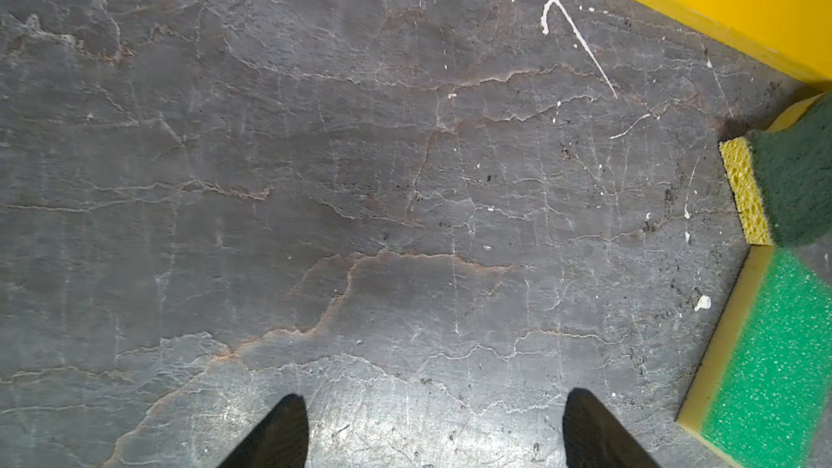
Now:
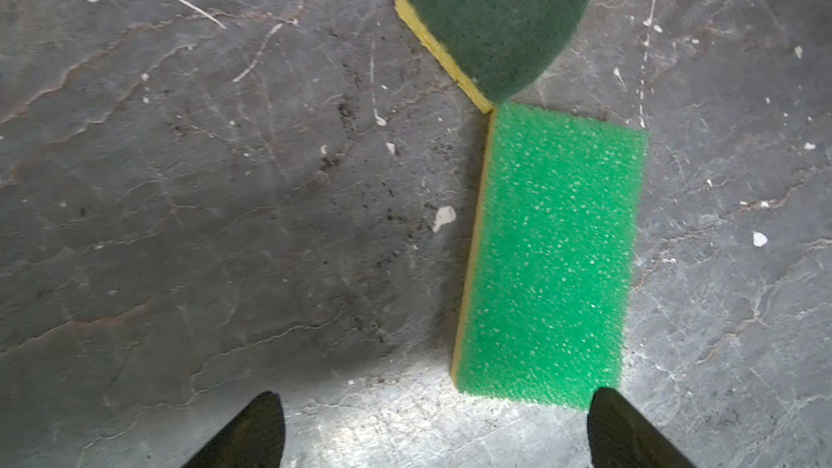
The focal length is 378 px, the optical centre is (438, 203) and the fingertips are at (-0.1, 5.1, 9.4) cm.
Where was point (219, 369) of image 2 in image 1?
[536, 341]
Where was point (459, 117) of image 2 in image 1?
[731, 237]
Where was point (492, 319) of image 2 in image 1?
[735, 395]
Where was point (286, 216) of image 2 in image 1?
[612, 251]
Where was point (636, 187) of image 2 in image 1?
out of view
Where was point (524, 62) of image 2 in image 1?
[807, 229]
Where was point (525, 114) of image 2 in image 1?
[796, 263]
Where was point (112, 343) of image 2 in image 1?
[474, 285]
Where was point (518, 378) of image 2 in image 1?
[740, 446]
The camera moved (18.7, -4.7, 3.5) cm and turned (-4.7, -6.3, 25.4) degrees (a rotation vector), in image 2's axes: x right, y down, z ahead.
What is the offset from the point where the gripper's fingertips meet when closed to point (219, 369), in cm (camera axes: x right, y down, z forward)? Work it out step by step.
In image 1: (536, 341)
Lens distortion: small
With the camera's turn undone = (536, 341) rotated by (4.7, 6.3, -25.4) degrees = (623, 248)
Disparity in x = 623 - 219 = 404 px
Pixels from centre = 623 - 438 = 185 px
Depth = (focal length · move right - pixels from centre · move ahead) / disparity = (378 · 18.7 - 185 · 3.5) / 404 = (7068.6 - 647.5) / 404 = 6421.1 / 404 = 15.9 cm
Right of the camera ≈ -9.2 cm
Down from the camera ≈ 6.5 cm
Offset = (right, down, depth) - fingertips = (-9.2, 6.5, 15.9) - (-0.1, 5.1, 9.4) = (-9.1, 1.4, 6.5) cm
Between the fingers? no
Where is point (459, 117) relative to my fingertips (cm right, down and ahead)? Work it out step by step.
In image 1: (731, 237)
Lens distortion: small
With the camera's turn undone = (731, 237) rotated by (4.7, 6.3, -25.4) degrees = (784, 56)
Disparity in x = 784 - 459 = 325 px
Pixels from centre = 784 - 438 = 346 px
Depth = (focal length · move right - pixels from centre · move ahead) / disparity = (378 · 18.7 - 346 · 3.5) / 325 = (7068.6 - 1211) / 325 = 5857.6 / 325 = 18.0 cm
Right of the camera ≈ 1.0 cm
Down from the camera ≈ -3.8 cm
Offset = (right, down, depth) - fingertips = (1.0, -3.8, 18.0) - (-0.1, 5.1, 9.4) = (1.1, -8.9, 8.6) cm
Between the fingers? no
